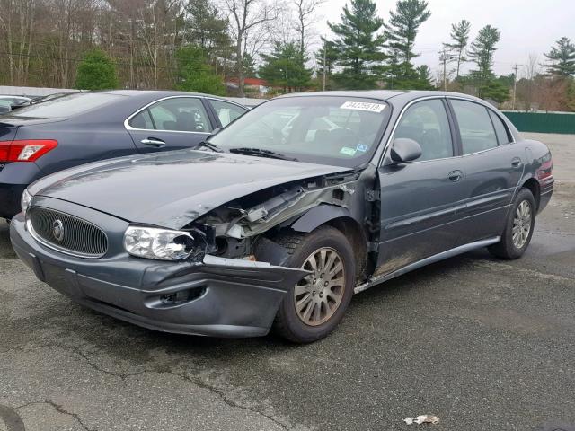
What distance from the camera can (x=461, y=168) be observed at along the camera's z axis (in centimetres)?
465

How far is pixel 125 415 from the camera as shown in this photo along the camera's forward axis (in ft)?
8.69

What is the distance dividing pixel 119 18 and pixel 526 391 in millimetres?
50378

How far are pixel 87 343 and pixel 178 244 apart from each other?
104cm

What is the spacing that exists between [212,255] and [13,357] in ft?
4.27

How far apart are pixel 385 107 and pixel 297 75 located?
51.5m

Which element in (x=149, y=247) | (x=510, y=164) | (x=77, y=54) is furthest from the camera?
(x=77, y=54)

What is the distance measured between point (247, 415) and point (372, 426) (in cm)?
59

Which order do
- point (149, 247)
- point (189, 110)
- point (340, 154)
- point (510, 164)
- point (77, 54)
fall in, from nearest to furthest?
1. point (149, 247)
2. point (340, 154)
3. point (510, 164)
4. point (189, 110)
5. point (77, 54)

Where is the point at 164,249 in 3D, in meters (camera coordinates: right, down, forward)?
(-0.62, 0.17, 2.86)

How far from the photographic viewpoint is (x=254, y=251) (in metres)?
3.24

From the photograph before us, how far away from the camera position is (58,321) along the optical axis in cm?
372

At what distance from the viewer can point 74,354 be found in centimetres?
326

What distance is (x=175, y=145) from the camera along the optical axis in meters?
5.95

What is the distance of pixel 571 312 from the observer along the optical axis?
432 cm

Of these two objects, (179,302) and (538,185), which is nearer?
(179,302)

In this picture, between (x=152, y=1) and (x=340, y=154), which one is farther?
(x=152, y=1)

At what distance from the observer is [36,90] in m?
28.3

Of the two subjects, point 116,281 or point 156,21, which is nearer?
point 116,281

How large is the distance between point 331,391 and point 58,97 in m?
4.83

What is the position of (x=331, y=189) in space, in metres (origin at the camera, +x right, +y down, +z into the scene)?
(0.28, -0.17, 3.59)

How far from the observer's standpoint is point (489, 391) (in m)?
3.04

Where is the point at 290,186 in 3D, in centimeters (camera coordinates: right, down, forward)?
(2, -18, 342)
